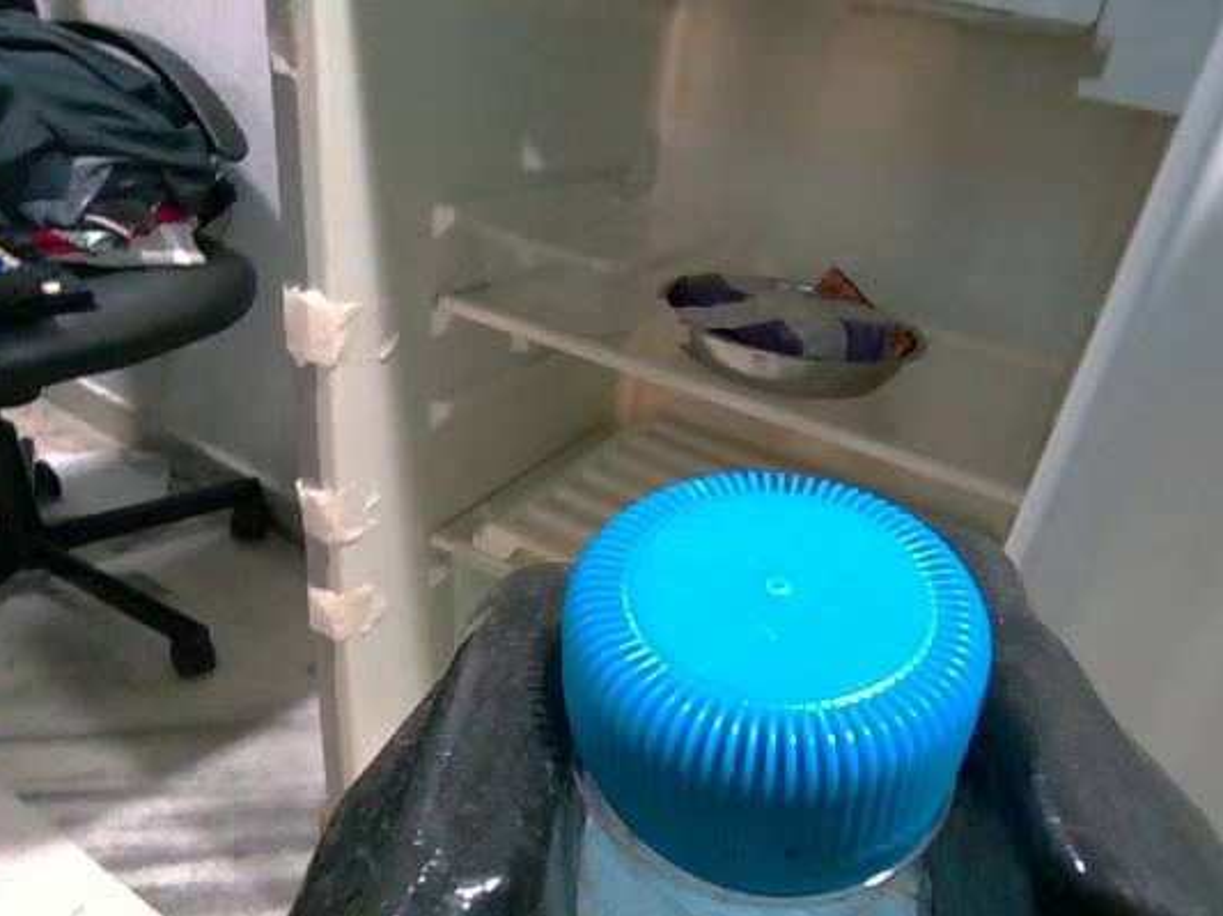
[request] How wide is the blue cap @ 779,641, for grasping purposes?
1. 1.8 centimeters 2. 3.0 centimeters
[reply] 2.
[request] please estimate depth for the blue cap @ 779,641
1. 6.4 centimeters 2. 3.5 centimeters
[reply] 1.
